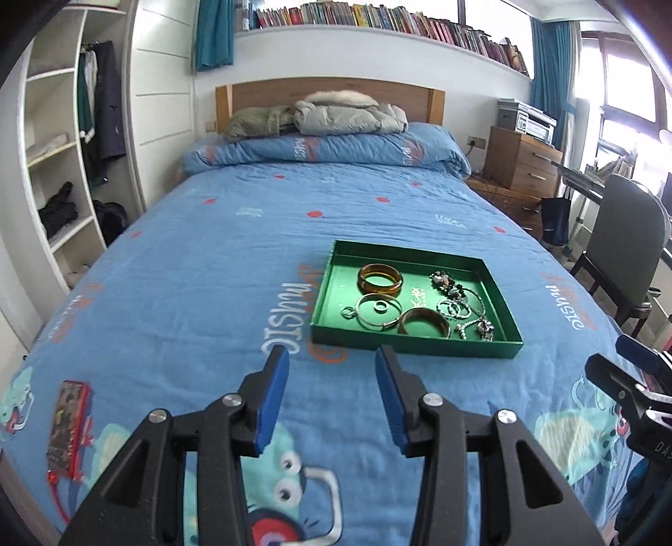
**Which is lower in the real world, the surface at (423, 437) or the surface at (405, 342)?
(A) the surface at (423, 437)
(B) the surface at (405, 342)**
(B) the surface at (405, 342)

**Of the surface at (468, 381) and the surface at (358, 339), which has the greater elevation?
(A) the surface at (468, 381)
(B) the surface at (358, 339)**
(B) the surface at (358, 339)

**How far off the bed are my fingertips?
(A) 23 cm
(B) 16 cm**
(B) 16 cm

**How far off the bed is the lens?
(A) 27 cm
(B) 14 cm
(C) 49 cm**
(A) 27 cm

